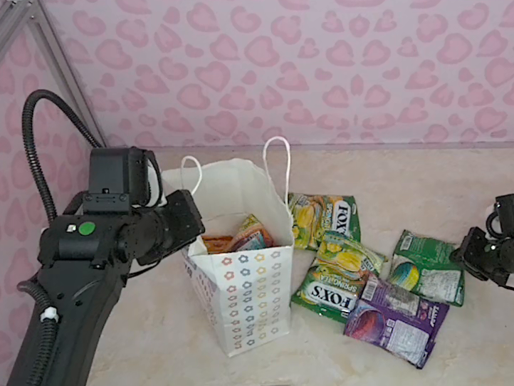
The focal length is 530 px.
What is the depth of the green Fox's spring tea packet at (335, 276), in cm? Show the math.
Real span ≈ 10.6 cm
Opposite edges: (309, 265), (361, 288)
Span in the image = sqrt((361 - 309)^2 + (288 - 265)^2) = 57 px
Distance from the camera = focal length * real span / span in the image = 530 * 10.6 / 57 = 98.6 cm
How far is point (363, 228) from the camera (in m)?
1.088
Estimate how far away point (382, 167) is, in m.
1.205
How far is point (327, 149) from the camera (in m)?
1.226
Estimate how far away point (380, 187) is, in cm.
116.0
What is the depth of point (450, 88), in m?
1.154
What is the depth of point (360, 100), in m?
1.166
